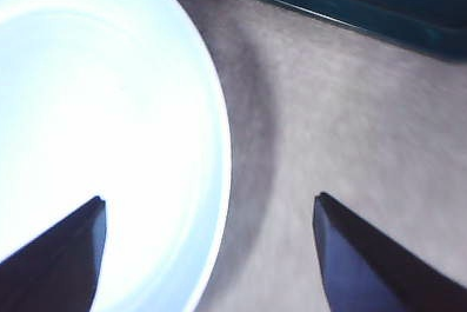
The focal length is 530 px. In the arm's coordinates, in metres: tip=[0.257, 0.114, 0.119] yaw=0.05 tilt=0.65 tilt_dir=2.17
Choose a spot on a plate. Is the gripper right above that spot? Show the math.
Plate: at (38, 80)
Where the gripper would land: (298, 198)
Offset right in the picture ≈ -0.123 m
Offset up in the picture ≈ 0.053 m
Picture right, in the arm's axes = (cos(yaw), sin(yaw)) = (cos(0.05), sin(0.05)) = (0.999, 0.050)
Picture up, in the arm's axes = (-sin(yaw), cos(yaw)) = (-0.050, 0.999)
Move = offset right × picture right + offset up × picture up = -0.123 × (0.999, 0.050) + 0.053 × (-0.050, 0.999) = (-0.126, 0.047) m
Target = tip + move = (0.257, 0.114) + (-0.126, 0.047) = (0.131, 0.161) m
Distance to move = √((-0.126)² + 0.047²) = 0.134 m
Lined up (within 0.02 m)? 0.134 ≥ 0.02, so no
